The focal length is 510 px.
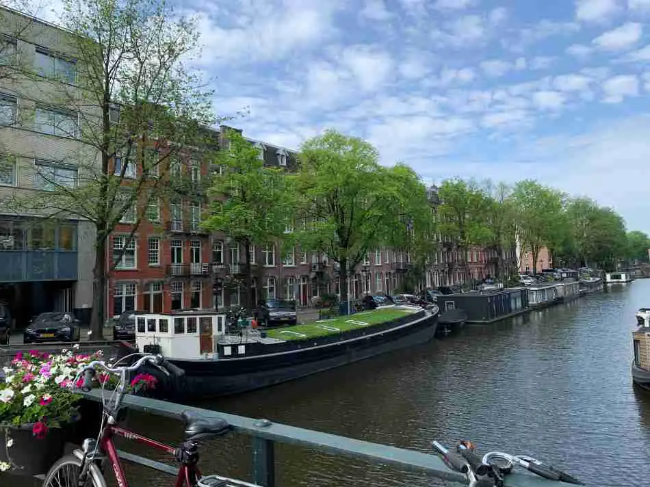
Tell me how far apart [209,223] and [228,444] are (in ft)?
60.8

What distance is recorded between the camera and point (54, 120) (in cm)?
2183

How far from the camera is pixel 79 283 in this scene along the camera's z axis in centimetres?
3316

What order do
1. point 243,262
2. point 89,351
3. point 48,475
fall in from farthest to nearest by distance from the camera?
1. point 243,262
2. point 89,351
3. point 48,475

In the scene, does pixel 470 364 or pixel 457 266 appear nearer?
pixel 470 364

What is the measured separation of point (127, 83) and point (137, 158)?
3.14 metres

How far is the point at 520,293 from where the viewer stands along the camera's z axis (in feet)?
175

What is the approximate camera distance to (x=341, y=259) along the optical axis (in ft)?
123

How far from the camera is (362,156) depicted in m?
36.6

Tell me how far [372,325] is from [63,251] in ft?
65.4

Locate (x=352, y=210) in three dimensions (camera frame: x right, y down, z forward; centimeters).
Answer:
(201, -240, 3703)

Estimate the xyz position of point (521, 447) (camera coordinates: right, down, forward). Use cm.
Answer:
(550, 571, 1429)

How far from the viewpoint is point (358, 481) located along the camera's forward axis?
470 inches

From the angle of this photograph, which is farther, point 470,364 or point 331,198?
point 331,198

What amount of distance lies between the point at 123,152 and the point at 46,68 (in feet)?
40.6

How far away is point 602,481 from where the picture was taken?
1210 cm

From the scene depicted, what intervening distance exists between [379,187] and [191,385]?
2110cm

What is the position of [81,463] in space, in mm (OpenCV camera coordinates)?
(-1850, 1669, 3879)

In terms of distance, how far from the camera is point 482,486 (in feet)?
7.95

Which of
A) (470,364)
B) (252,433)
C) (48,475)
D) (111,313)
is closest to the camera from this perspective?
(252,433)

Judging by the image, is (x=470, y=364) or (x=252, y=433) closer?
(x=252, y=433)

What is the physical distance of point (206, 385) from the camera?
1945 centimetres

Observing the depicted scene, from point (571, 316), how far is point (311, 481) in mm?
42252
